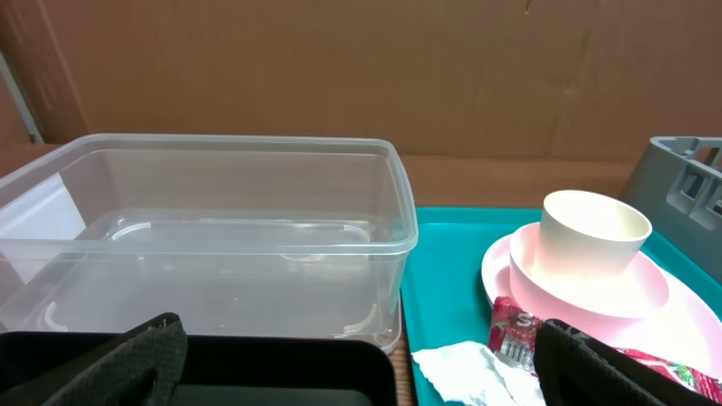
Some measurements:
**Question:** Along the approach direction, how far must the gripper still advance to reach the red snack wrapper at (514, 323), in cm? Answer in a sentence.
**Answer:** Looking down the gripper's axis, the fingertips are behind the red snack wrapper at (514, 323) by 11.6 cm.

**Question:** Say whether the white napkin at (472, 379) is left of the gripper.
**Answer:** No.

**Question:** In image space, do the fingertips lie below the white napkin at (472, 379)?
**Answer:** No.

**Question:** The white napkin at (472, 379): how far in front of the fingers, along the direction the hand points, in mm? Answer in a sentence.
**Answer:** The along-axis distance from the fingertips to the white napkin at (472, 379) works out to 100 mm.

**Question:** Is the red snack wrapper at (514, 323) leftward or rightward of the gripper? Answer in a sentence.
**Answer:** Relative to my fingers, the red snack wrapper at (514, 323) is on my right.

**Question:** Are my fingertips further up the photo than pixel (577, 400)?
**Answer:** Yes.

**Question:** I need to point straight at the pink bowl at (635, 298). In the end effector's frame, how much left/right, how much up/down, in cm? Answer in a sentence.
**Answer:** Aligning the claw with the pink bowl at (635, 298) in the gripper frame takes 21.4 cm to the right and 11.8 cm down.

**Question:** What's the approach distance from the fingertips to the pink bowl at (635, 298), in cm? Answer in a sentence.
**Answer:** Projected onto the approach axis, the distance from the fingertips to the pink bowl at (635, 298) comes to 15.1 cm.

